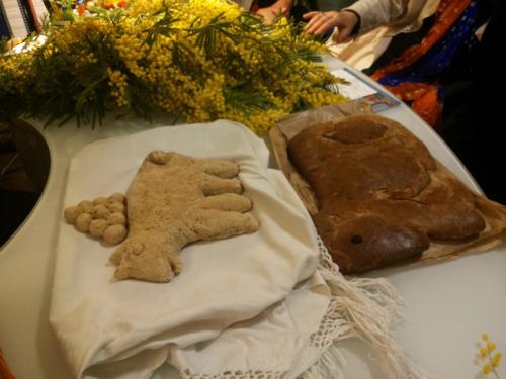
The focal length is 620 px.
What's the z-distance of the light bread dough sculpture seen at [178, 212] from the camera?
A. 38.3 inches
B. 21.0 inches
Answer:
A
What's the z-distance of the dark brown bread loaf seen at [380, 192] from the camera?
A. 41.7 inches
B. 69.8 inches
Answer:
A
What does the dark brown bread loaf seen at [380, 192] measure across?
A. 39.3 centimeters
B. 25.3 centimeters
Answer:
B
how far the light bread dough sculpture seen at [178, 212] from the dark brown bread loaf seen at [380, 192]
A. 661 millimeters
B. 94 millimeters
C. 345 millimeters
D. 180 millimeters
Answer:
C
